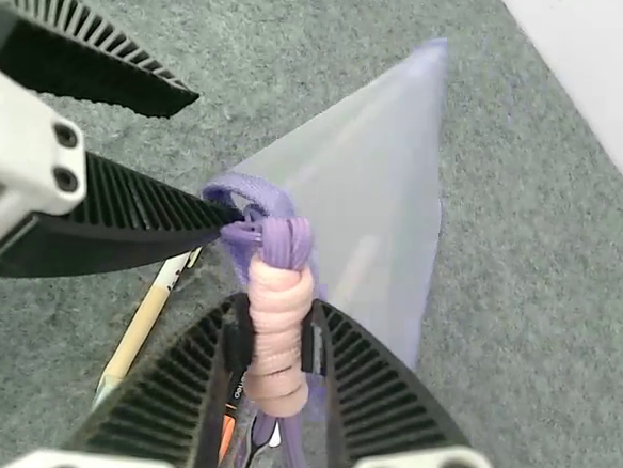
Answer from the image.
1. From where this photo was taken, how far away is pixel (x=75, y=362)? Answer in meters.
Around 0.255 m.
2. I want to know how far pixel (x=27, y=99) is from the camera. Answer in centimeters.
8.7 cm from the camera.
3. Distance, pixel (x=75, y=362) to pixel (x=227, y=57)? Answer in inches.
About 8.4 in.
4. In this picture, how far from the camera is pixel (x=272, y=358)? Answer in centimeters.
Looks like 11.4 cm.
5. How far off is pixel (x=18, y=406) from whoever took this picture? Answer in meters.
It's about 0.242 m away.
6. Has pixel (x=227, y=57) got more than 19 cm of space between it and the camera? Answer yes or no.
Yes
